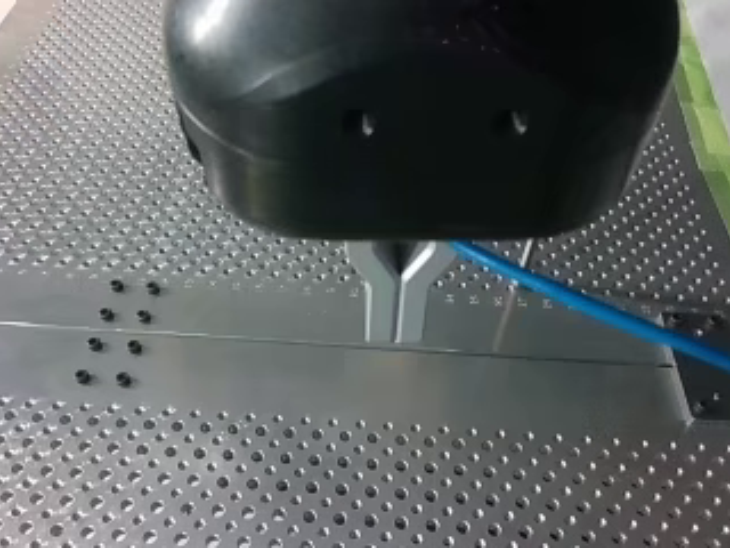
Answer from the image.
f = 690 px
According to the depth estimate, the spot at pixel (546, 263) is 60.9 cm from the camera.
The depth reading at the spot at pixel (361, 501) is 45.7 cm.
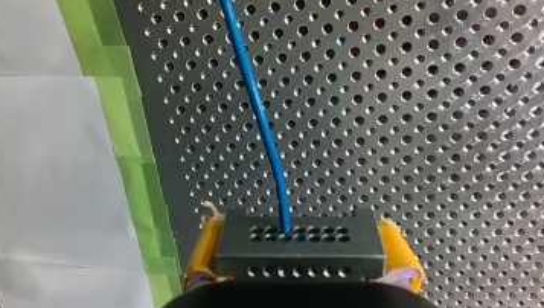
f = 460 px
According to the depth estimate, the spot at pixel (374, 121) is 39.3 cm from the camera.
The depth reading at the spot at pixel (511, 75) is 35.3 cm.
